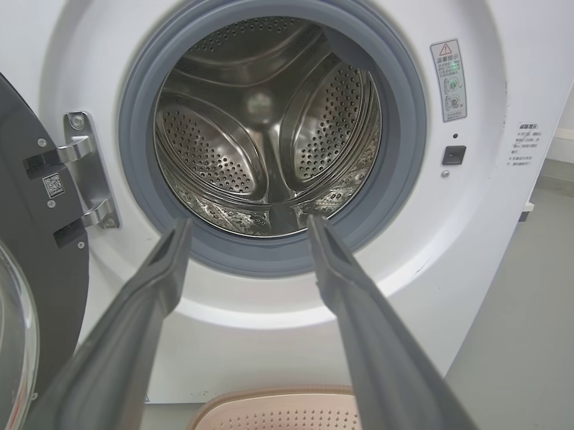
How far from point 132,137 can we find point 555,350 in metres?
0.916

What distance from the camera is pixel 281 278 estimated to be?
1.388 ft

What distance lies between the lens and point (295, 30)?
0.569 meters

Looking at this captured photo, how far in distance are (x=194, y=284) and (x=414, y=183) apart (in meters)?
0.319

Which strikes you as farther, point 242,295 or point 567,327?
point 567,327

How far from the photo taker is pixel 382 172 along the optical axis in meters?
0.386

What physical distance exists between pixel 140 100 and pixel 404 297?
0.417 metres

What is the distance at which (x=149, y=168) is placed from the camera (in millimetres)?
330

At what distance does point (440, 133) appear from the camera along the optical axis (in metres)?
0.338

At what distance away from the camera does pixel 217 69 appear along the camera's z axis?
60.8 centimetres

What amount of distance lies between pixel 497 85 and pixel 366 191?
0.584 ft

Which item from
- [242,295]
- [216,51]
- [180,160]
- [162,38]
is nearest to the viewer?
[162,38]

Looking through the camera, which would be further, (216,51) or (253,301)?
(216,51)

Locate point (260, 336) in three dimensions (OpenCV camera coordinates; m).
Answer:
(-0.041, 0.183, 0.446)

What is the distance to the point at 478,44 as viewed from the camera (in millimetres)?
291

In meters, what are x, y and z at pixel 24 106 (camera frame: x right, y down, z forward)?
(-0.222, -0.092, 0.221)

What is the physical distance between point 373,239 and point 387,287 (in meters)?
0.077

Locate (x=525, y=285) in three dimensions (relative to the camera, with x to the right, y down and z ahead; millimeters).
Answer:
(648, 191, 855)

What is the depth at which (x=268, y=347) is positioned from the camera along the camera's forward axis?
46.2 cm

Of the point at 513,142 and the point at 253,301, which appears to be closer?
the point at 513,142

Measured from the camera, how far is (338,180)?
0.740 metres

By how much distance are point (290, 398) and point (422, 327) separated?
225 mm

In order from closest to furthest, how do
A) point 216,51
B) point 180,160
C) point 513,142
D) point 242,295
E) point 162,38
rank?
point 162,38 < point 513,142 < point 242,295 < point 216,51 < point 180,160
